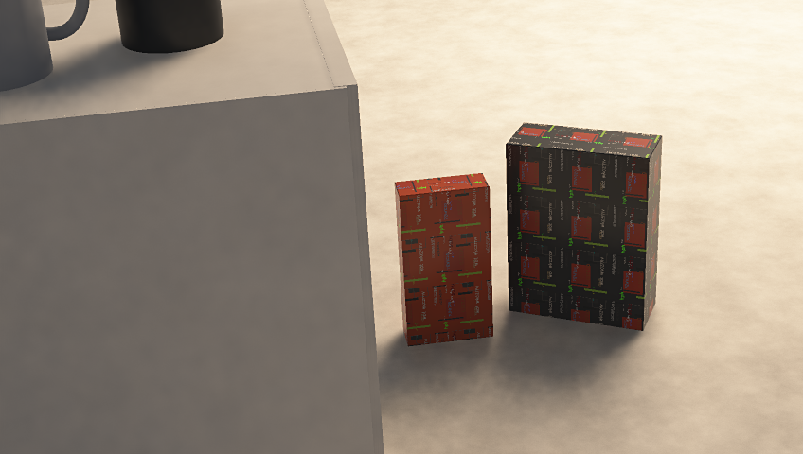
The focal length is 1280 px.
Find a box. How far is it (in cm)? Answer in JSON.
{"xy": [445, 258], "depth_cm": 138.3}
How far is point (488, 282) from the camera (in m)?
1.40
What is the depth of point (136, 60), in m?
0.97
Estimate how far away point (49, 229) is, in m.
0.90
